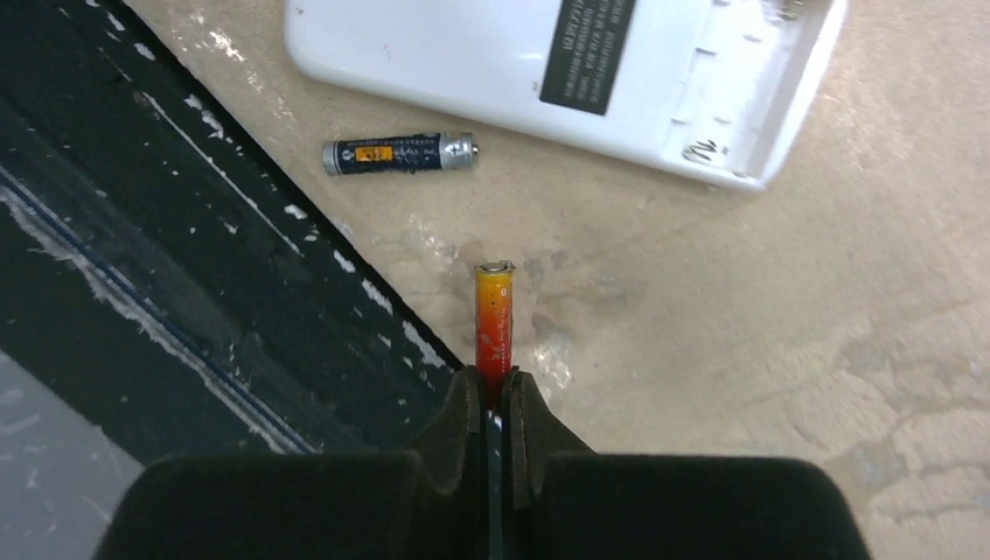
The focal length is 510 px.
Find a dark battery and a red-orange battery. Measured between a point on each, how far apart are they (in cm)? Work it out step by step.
Dark battery: pixel (434, 151), depth ~ 13.8 cm
Red-orange battery: pixel (493, 274), depth ~ 13.2 cm
Difference in the image plane ~ 3.8 cm
Depth difference = 13.8 - 13.2 = 0.6 cm
Distance = sqrt(difference in the image plane**2 + depth difference**2) = sqrt(3.8**2 + 0.6**2) = 3.8 cm
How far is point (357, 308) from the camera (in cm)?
16.2
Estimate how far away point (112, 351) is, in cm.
16.5
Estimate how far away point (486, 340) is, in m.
0.137
